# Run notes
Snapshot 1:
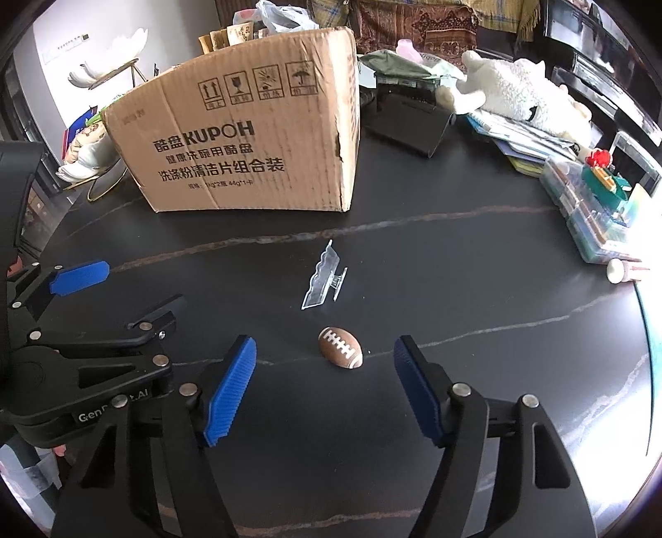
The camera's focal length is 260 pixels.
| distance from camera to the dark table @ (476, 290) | 17 centimetres. |
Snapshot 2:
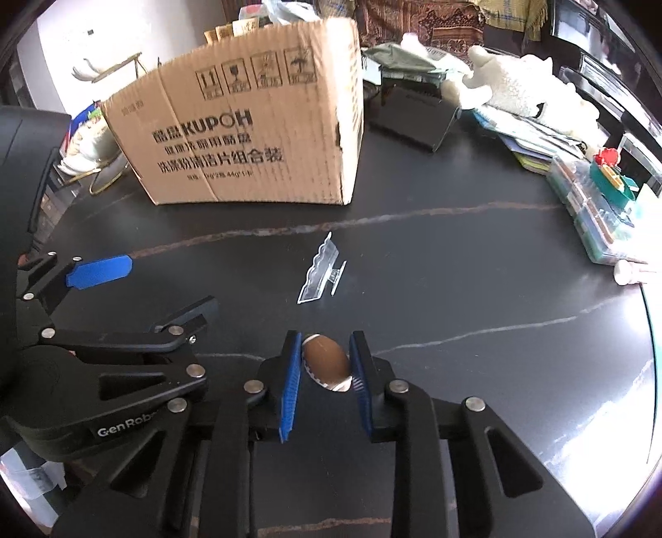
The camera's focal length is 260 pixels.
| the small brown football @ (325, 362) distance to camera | 11 centimetres. |
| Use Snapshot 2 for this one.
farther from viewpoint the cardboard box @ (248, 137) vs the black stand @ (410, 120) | The black stand. |
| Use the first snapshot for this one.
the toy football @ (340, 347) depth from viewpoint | 14 centimetres. |
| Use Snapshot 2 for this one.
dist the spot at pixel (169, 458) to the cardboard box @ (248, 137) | 19 centimetres. |
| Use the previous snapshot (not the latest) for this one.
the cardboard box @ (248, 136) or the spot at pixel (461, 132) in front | The cardboard box @ (248, 136). |
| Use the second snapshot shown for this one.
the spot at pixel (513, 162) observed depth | 24 centimetres. |
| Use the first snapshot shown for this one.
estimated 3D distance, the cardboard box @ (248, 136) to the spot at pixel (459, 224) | 19 centimetres. |
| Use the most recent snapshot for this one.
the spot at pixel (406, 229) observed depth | 20 centimetres. |
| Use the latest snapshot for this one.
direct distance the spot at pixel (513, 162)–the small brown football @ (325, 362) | 33 centimetres. |
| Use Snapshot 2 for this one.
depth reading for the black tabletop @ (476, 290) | 16 centimetres. |
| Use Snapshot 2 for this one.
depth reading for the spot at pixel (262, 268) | 19 centimetres. |
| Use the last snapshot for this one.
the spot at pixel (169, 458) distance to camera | 4 centimetres. |
